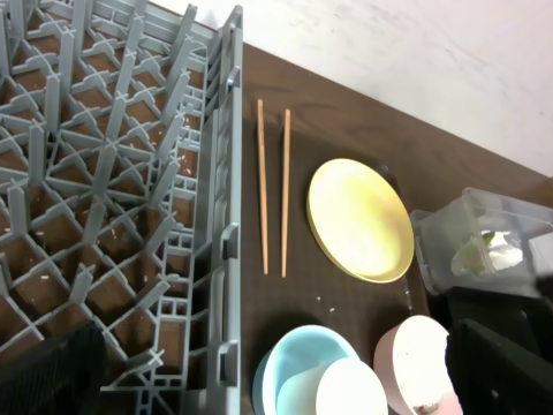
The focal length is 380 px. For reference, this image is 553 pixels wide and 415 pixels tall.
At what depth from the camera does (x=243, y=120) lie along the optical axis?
0.502 meters

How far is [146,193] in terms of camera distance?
0.377 m

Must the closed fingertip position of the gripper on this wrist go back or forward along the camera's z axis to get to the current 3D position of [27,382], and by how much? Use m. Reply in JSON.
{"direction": "back", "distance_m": 0.025}

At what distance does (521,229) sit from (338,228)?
1.477 ft

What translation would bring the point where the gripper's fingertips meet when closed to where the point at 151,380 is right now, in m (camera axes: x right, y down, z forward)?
(-0.102, 0.110, 0.213)

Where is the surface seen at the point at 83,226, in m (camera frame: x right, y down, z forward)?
(-0.175, 0.017, 0.336)

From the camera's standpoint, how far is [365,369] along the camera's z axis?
1.073 feet

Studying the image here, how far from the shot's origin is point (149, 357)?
1.021ft

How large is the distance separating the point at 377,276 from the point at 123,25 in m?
0.456

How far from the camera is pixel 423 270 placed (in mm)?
561

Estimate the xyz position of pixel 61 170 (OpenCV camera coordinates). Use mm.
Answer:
(-202, -35, 347)

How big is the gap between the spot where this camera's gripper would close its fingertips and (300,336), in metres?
0.288

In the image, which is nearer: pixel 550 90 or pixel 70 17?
pixel 70 17

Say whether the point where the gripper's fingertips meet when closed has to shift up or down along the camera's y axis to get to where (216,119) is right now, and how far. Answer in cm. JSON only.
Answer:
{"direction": "up", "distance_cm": 13.1}

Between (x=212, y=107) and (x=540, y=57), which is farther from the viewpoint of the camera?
(x=540, y=57)

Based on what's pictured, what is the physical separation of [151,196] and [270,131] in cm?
20.7

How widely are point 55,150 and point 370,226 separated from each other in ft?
1.312

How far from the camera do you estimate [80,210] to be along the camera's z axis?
13.49 inches

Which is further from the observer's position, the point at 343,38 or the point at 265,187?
the point at 343,38

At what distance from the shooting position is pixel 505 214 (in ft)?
2.142

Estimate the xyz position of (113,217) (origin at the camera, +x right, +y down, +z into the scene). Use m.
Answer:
(-0.155, 0.009, 0.354)

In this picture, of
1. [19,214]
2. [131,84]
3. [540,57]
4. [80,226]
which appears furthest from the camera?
[540,57]

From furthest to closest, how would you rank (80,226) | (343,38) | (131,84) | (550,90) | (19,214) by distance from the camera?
(550,90) → (343,38) → (131,84) → (80,226) → (19,214)

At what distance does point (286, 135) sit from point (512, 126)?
0.556m

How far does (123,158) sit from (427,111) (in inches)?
23.48

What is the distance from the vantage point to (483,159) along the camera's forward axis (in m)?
0.823

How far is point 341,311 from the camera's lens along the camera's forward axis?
45.4 centimetres
